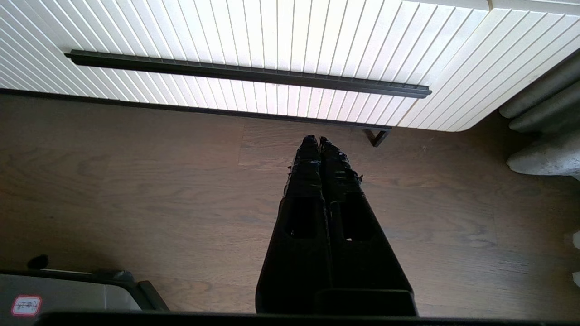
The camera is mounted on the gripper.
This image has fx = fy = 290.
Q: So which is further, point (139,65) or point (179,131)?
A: point (179,131)
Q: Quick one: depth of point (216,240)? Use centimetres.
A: approximately 64.2 cm
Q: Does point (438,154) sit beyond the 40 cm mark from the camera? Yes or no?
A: yes
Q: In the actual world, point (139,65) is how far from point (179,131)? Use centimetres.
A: approximately 27.9 cm
